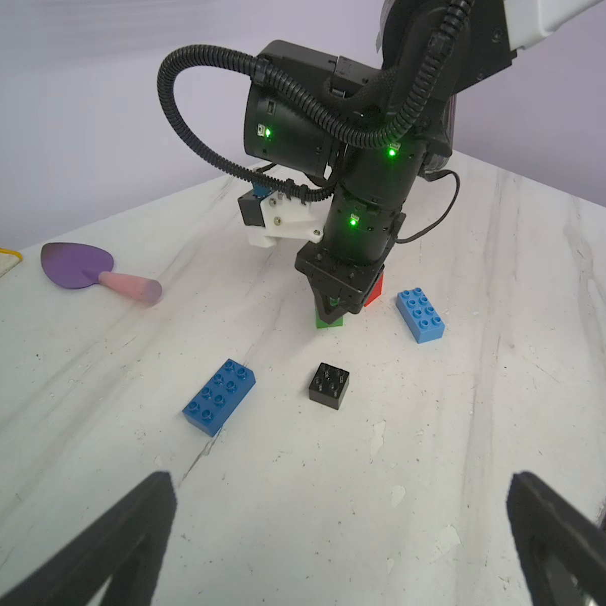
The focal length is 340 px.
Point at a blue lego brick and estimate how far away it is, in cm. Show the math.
Location: (231, 384)
Opposite edges: (205, 385), (235, 407)
Size in pixels = √((235 - 205)² + (407 - 385)²) = 37 px
Real size ≈ 3.5 cm
Distance = focal length · real size / size in pixels = 340 · 3.5 / 37 = 32.2 cm
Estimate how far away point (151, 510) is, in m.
0.08
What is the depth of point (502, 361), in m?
0.39
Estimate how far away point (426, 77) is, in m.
0.19
